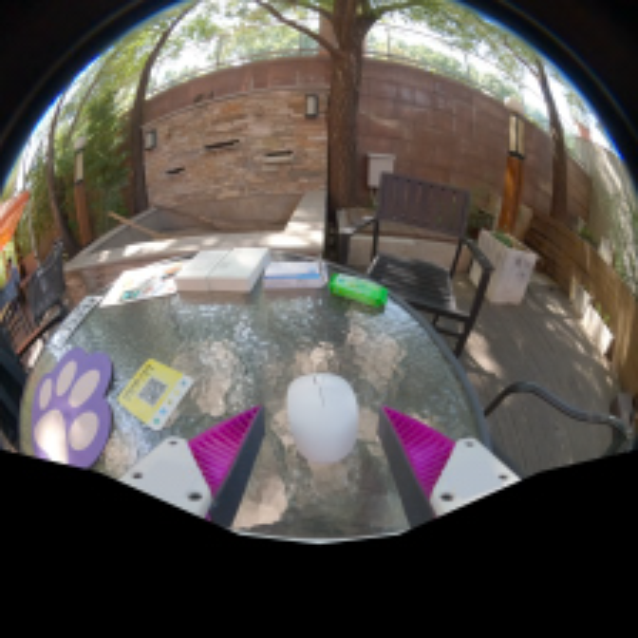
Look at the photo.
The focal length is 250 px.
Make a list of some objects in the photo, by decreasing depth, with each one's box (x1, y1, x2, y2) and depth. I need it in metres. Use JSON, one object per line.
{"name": "white electrical box", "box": [367, 154, 396, 188], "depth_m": 2.523}
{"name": "white planter box", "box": [470, 231, 538, 305], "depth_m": 1.498}
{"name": "black metal chair", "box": [345, 174, 493, 356], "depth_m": 1.076}
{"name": "white box", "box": [262, 262, 328, 288], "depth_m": 0.411}
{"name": "white box", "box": [208, 248, 271, 293], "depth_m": 0.411}
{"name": "white box", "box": [174, 251, 231, 291], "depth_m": 0.396}
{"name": "green plastic package", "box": [328, 273, 387, 308], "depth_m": 0.376}
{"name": "yellow QR code card", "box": [117, 359, 194, 430], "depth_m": 0.238}
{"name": "white computer mouse", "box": [288, 373, 359, 464], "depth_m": 0.199}

